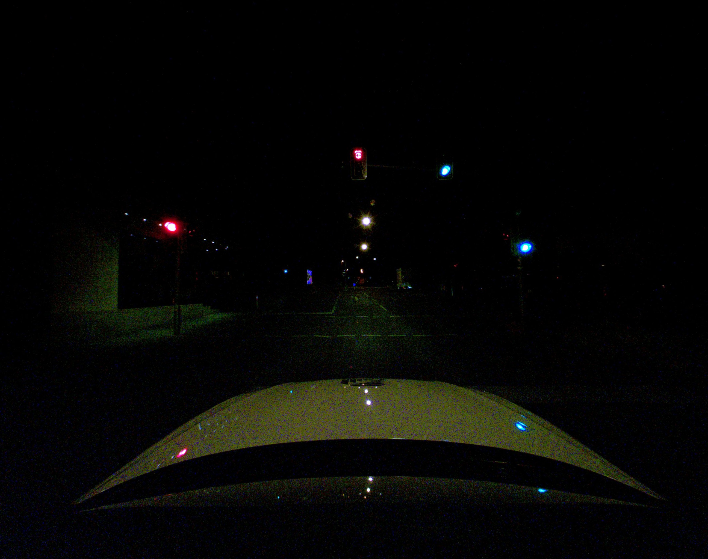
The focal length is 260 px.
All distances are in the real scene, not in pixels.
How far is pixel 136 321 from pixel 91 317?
1.31 m

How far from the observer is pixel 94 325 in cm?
669

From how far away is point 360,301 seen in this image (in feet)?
63.8

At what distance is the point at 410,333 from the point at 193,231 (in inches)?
276

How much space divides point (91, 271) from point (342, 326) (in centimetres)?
677

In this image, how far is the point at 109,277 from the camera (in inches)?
281

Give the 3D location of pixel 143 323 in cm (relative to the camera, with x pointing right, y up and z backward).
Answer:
(-662, -139, -812)

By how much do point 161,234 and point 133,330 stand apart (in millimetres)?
3174

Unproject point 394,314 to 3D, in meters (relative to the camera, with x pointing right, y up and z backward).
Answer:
(1.59, -1.62, -11.71)

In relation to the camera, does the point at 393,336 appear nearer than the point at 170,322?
Yes

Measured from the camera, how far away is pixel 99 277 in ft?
22.4

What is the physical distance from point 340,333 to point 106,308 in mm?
6208

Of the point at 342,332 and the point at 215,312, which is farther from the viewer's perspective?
the point at 215,312

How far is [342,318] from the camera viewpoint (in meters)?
10.8

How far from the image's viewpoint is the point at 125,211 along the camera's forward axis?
6.47 meters

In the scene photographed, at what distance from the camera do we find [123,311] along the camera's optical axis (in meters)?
7.51

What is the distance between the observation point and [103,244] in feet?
22.8

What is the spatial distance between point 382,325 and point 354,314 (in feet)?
10.9

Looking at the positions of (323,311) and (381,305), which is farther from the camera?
(381,305)

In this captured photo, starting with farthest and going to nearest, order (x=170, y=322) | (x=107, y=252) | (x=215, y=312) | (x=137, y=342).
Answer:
(x=215, y=312) > (x=170, y=322) > (x=107, y=252) > (x=137, y=342)

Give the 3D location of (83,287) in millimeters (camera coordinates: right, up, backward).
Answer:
(-6698, -221, -6453)

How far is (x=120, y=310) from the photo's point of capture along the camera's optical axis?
741 cm

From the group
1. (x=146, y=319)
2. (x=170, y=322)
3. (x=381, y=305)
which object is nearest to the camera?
(x=146, y=319)
